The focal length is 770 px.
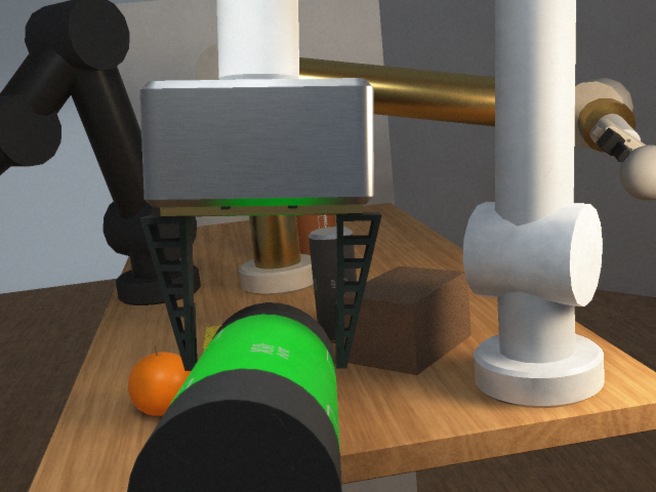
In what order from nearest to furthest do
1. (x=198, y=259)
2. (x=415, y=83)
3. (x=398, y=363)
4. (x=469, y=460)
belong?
(x=469, y=460)
(x=398, y=363)
(x=415, y=83)
(x=198, y=259)

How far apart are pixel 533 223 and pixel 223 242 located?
96.2 cm

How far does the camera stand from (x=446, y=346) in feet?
2.798

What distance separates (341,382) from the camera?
0.805m

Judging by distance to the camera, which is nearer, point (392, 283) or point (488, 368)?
point (488, 368)

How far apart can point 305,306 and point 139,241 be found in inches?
10.87

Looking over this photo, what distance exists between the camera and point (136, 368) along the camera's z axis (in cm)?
75.2

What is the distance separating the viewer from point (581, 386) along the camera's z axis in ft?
2.293

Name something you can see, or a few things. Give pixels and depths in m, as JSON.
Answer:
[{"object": "bottle", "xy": [251, 412], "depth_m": 0.265}, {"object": "box", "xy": [410, 319], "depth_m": 0.792}]

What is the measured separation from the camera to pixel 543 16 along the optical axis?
2.184 feet

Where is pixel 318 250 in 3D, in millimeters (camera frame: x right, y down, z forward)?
(-11, 5, 898)

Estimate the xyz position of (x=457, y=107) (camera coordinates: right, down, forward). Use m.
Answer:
(0.188, -0.201, 1.108)

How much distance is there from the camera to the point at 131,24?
1655 mm

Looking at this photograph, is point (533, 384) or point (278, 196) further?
point (533, 384)

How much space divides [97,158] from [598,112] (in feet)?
2.356

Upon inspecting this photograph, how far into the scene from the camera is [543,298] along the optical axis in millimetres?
700

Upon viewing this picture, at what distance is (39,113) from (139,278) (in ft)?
0.941

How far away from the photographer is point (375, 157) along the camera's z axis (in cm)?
180.1
